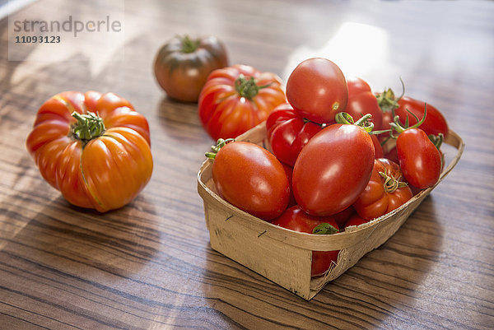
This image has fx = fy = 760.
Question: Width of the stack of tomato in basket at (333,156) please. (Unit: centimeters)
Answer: 16.6 centimeters

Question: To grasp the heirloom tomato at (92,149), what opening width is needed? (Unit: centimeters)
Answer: 10.1 centimeters

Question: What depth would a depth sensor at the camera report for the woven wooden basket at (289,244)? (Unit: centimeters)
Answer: 50.0 centimeters

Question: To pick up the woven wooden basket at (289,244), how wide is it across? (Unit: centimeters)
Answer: 12.5 centimeters

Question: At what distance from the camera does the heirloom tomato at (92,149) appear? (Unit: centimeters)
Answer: 57.4 centimeters

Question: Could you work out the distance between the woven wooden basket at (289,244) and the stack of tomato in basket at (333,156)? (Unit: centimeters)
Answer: 6.4 centimeters

